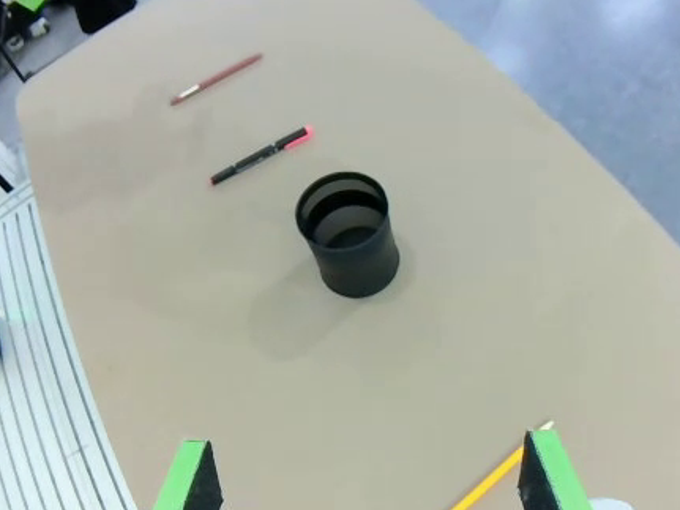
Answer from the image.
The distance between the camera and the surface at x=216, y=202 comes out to 25.7in.
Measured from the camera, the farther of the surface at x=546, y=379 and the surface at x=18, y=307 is the surface at x=18, y=307.
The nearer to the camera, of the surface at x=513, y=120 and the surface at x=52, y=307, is the surface at x=513, y=120.
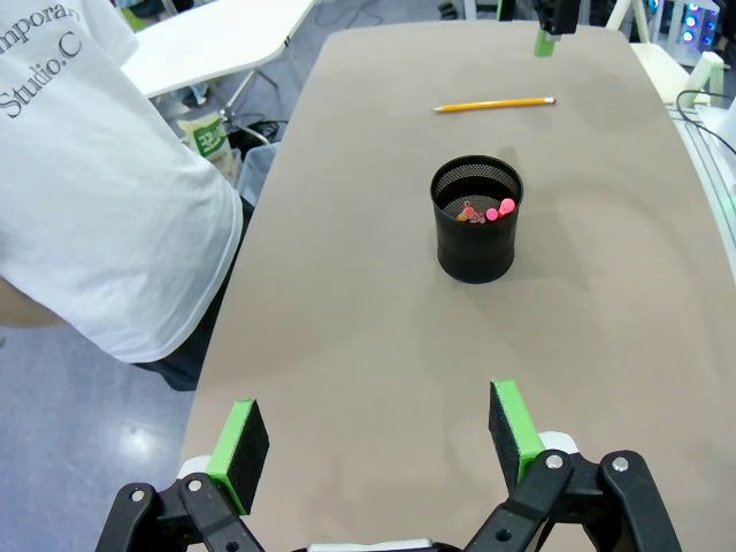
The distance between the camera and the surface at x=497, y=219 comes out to 12.8in.
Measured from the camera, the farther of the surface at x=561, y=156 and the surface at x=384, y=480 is the surface at x=561, y=156.
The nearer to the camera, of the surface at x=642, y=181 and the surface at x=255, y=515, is the surface at x=255, y=515.
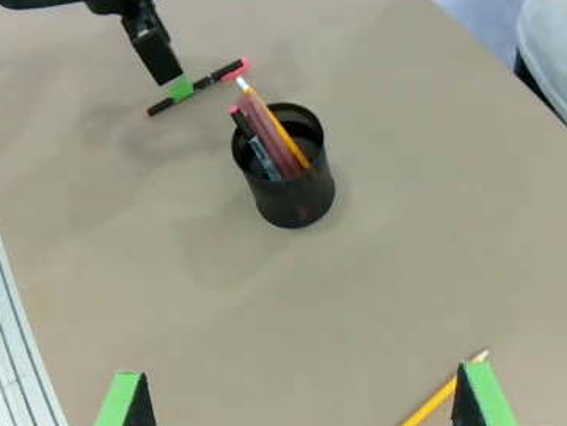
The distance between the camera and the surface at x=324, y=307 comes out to 20.7in.
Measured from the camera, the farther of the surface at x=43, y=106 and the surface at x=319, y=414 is the surface at x=43, y=106.
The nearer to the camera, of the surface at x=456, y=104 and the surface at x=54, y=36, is the surface at x=456, y=104.
